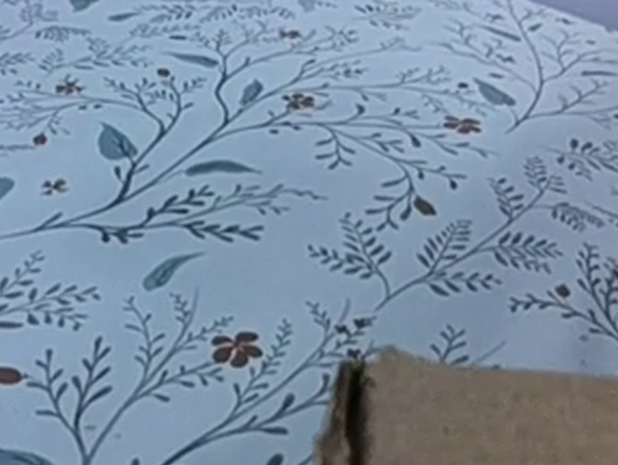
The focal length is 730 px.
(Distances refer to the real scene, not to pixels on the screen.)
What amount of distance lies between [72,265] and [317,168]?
10.5 centimetres

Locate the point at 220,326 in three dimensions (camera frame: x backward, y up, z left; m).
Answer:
(-0.204, -0.026, 0.025)

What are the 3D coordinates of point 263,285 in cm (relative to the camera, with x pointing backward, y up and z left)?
(-22.0, -1.6, 1.4)

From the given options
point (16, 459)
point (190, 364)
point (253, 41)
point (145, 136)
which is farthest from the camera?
point (253, 41)

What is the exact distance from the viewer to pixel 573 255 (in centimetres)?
25.2

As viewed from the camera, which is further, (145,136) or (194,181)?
(145,136)

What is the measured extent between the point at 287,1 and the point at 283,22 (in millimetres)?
42

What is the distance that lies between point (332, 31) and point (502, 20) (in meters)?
0.139

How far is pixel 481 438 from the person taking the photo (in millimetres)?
61

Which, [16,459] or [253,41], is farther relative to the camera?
[253,41]

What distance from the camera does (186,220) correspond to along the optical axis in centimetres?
24.4

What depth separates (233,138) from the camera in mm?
295

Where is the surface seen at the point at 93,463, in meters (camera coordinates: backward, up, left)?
(-0.159, -0.054, 0.049)

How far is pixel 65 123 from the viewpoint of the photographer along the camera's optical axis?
0.959 ft

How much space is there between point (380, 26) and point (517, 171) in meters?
0.174

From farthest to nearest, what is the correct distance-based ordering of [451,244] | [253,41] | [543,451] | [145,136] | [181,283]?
[253,41] → [145,136] → [451,244] → [181,283] → [543,451]

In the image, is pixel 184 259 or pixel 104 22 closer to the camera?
pixel 184 259

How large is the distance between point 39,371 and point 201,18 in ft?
0.943

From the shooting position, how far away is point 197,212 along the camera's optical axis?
0.813 feet

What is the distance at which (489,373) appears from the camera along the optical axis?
0.068 meters

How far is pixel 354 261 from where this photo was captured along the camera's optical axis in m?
0.234

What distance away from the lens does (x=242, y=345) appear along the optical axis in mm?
197
